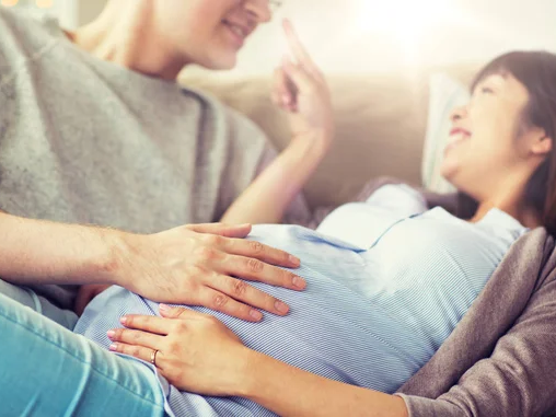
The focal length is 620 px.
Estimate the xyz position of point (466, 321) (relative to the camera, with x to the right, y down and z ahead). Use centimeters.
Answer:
(26, 16, 86)

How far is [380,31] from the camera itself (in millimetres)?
1376

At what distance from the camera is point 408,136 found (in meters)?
1.39

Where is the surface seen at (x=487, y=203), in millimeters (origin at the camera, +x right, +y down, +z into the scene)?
(389, -10, 1155)

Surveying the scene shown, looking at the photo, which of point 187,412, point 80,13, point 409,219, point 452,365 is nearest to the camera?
point 187,412

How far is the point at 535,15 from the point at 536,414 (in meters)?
0.82

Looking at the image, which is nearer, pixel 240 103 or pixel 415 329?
pixel 415 329

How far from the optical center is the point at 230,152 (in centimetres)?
137

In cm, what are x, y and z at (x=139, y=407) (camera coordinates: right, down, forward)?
(-15, 22, 68)

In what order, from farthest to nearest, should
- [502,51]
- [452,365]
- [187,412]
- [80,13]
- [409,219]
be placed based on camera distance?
1. [80,13]
2. [502,51]
3. [409,219]
4. [452,365]
5. [187,412]

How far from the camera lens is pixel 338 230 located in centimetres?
111

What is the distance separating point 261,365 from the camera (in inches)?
29.0

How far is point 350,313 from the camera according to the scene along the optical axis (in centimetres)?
86

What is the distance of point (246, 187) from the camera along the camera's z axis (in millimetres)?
1339

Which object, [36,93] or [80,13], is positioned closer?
[36,93]

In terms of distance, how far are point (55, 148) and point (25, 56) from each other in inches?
7.1

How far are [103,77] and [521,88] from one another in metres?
0.80

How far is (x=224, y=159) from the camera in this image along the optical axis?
52.3 inches

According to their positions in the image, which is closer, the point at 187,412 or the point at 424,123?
the point at 187,412

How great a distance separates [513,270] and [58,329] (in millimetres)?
636

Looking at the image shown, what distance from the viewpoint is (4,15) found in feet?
3.74

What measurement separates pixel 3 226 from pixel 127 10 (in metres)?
0.64
